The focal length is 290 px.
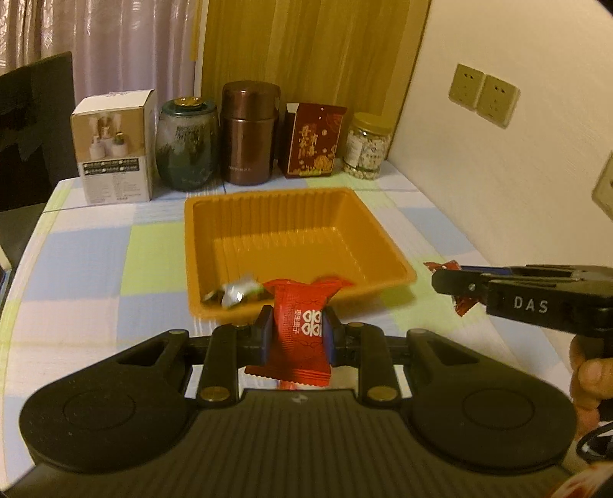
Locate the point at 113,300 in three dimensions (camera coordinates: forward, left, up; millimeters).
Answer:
(307, 239, -76)

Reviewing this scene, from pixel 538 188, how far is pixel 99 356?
2.293 feet

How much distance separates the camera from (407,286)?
0.412m

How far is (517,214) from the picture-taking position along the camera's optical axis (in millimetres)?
419

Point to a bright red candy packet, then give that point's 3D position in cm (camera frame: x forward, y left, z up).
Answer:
(301, 326), at (13.7, -0.1, -4.1)

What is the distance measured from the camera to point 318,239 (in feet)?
1.521

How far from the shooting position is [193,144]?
1.472 ft

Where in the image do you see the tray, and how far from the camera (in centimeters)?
(383,245), 38.8 centimeters

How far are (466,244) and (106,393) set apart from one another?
2.019ft

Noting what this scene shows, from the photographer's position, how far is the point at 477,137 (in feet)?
1.564

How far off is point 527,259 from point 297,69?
1.948 ft

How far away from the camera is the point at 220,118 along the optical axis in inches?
19.30

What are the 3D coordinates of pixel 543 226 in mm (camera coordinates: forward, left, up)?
(365, -432, 28)

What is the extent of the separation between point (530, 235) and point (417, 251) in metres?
0.230

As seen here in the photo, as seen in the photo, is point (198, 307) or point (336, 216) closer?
point (198, 307)

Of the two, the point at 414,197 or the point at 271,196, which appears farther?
the point at 414,197

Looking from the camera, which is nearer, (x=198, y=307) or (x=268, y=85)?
(x=198, y=307)

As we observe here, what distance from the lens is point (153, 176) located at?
48.1 cm

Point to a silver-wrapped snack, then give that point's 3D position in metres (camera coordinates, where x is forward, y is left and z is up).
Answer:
(238, 293), at (0.285, 0.062, -0.052)

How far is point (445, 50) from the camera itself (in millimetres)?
485
